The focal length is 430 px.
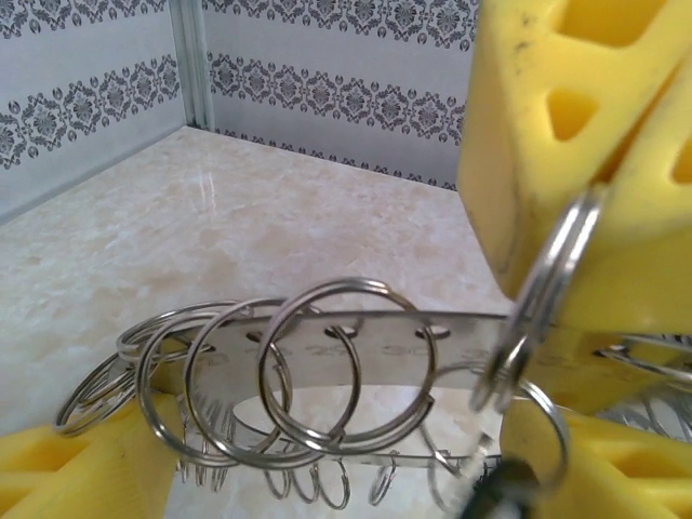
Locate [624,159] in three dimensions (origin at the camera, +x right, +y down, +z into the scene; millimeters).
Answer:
(27, -10, 40)

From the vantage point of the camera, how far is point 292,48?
2.204 feet

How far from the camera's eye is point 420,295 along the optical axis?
439 mm

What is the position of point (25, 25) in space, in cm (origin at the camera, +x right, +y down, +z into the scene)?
(-36.2, -27.5, 48.7)

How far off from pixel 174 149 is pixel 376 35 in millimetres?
350

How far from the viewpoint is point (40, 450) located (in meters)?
0.07

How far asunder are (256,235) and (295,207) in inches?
3.09

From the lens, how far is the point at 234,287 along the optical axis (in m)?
0.43

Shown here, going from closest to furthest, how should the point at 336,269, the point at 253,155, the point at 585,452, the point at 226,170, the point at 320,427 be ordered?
the point at 585,452 < the point at 320,427 < the point at 336,269 < the point at 226,170 < the point at 253,155

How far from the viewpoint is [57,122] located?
1.814 ft

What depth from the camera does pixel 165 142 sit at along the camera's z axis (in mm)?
678

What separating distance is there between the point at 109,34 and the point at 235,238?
0.37m

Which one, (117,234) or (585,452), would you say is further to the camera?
(117,234)

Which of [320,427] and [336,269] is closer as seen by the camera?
[320,427]

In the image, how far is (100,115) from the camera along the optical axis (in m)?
0.61

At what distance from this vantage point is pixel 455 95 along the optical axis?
0.62 meters

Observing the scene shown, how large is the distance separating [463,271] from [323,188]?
232 millimetres
